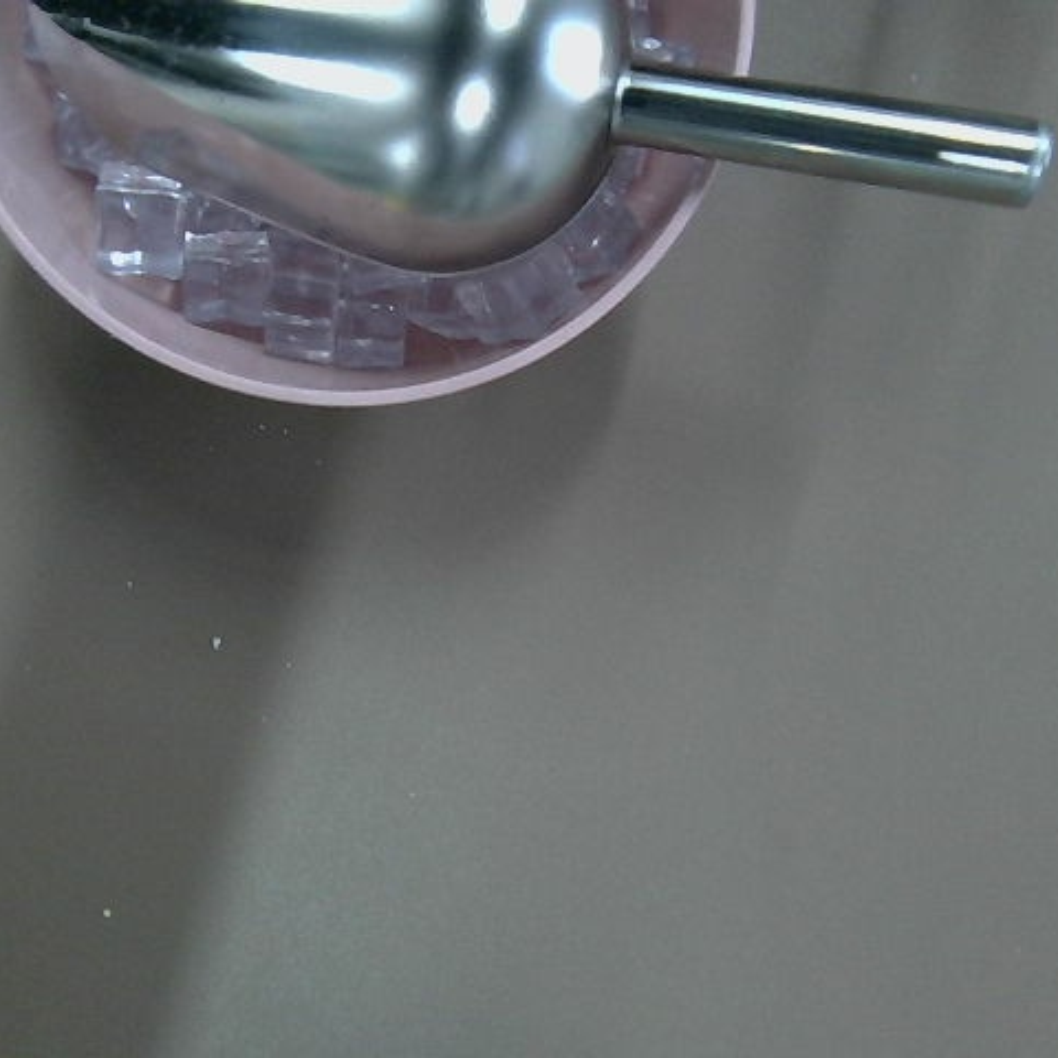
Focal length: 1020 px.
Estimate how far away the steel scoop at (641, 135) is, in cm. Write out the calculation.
True size ≈ 22.7 cm
Edges: (106, 135), (1050, 135)
Apparent size = 1050 - 106 = 944 px
Distance = focal length × true size / apparent size = 1020 × 22.7 / 944 = 24.5 cm
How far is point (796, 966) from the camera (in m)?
0.348
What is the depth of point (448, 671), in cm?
34.3
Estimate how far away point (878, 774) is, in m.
0.347
